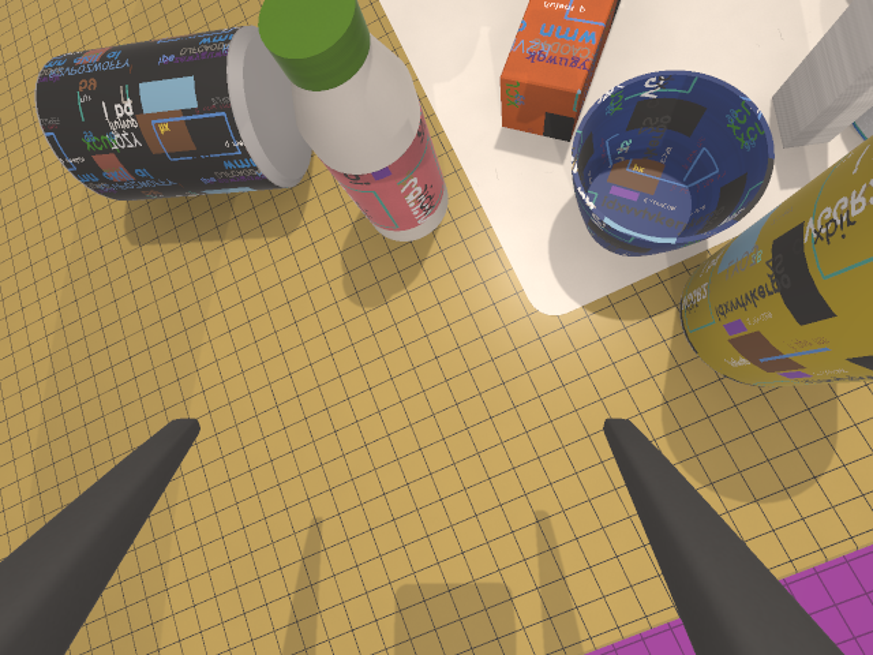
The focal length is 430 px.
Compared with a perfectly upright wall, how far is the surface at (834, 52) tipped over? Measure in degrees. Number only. 0
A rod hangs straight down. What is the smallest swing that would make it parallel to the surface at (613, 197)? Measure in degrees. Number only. 90
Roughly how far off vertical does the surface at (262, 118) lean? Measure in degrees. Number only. 0
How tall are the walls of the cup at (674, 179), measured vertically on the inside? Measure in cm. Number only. 4.4
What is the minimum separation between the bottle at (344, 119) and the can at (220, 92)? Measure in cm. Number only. 3.4
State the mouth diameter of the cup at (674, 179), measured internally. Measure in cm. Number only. 6.9
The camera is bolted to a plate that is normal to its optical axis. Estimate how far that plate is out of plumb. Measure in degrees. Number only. 76
